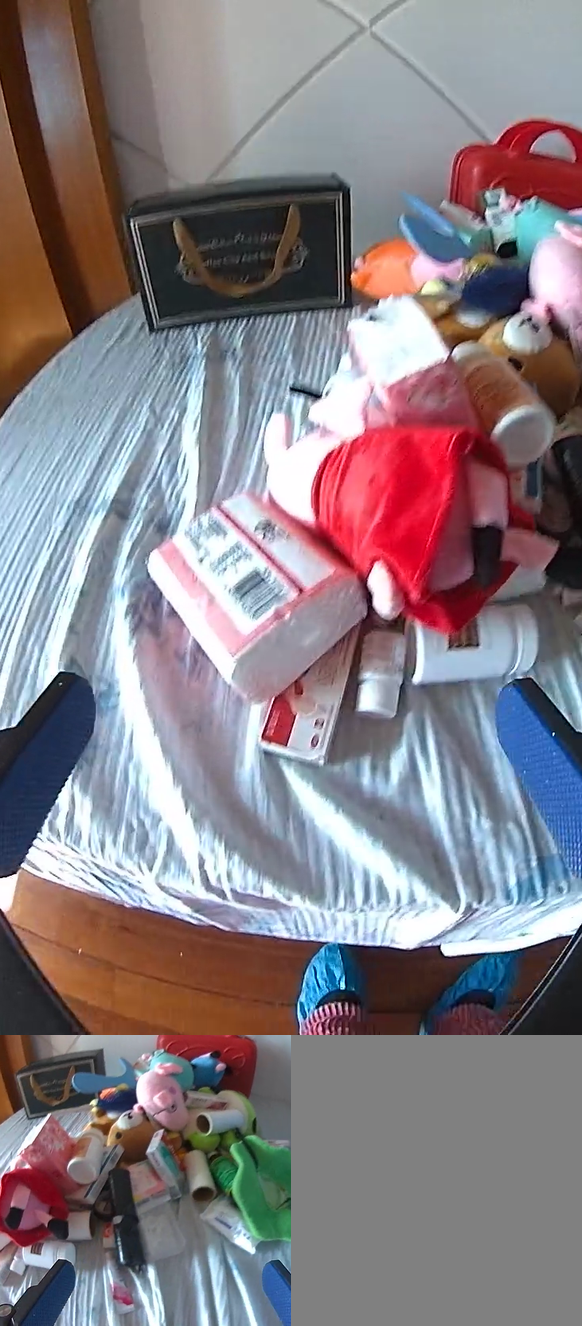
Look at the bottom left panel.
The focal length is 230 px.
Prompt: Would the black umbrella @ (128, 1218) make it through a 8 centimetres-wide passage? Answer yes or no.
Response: Yes

